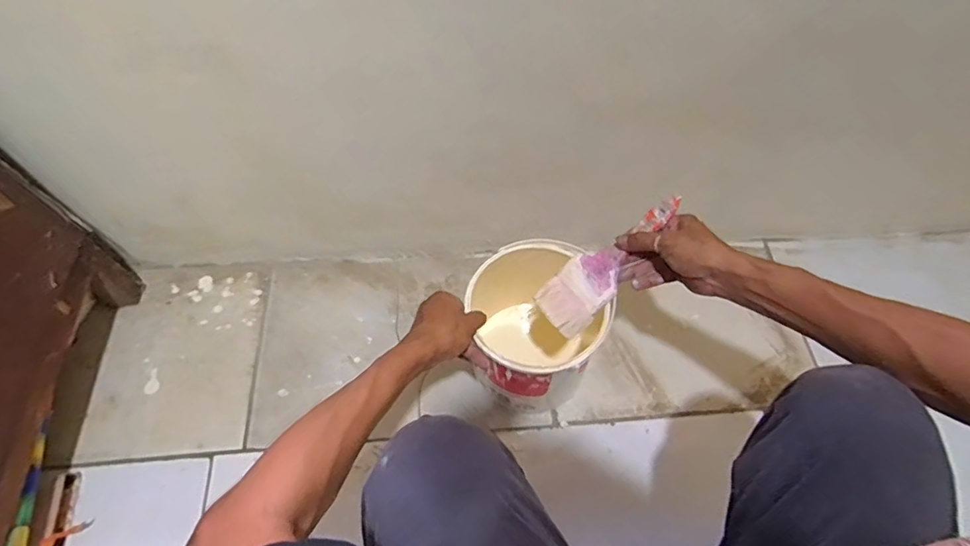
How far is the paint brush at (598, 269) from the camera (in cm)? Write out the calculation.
Edge pixels: (550, 323), (677, 196)
Real size across the view ≈ 20.8 cm
Size in pixels = sqrt((677 - 550)^2 + (323 - 196)^2) = 180 px
Focal length ≈ 520 px
Depth = focal length * real size / size in pixels = 520 * 20.8 / 180 = 60.1 cm
